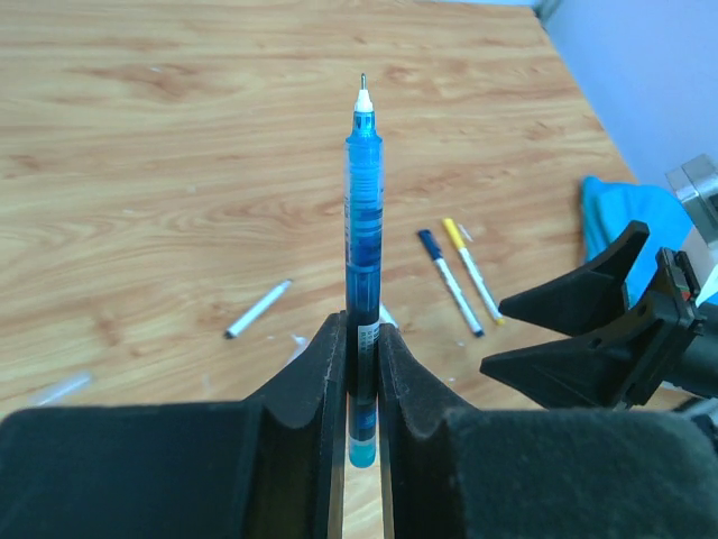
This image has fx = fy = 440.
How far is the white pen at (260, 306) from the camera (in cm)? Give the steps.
Actual span ≈ 8.4 cm
Endpoints: (226, 337), (291, 280)
Span in the image = √((291 - 226)² + (337 - 280)²) = 86 px
Distance = focal length × actual span / span in the image = 440 × 8.4 / 86 = 43.0 cm
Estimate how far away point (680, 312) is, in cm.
21.9
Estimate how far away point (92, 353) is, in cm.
36.5
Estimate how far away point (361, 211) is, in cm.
10.9
